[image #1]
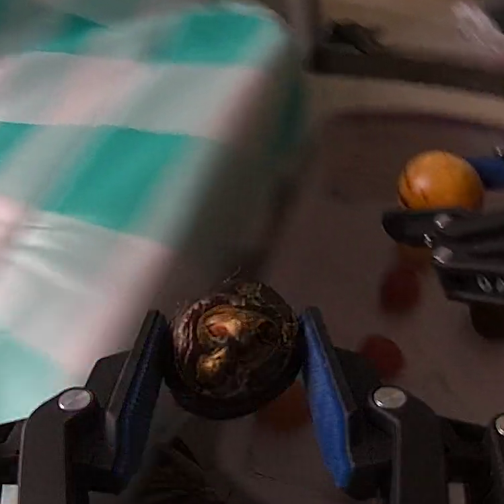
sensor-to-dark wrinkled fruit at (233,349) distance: 10.3 centimetres
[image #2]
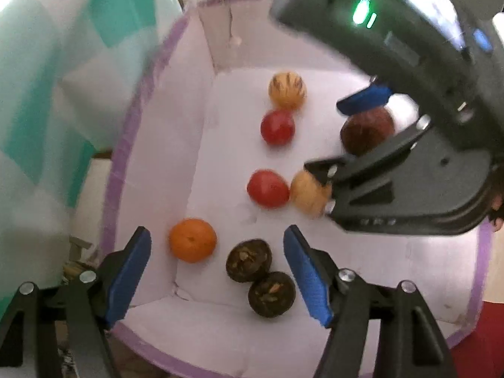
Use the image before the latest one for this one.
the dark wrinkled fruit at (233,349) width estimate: 4.1 centimetres
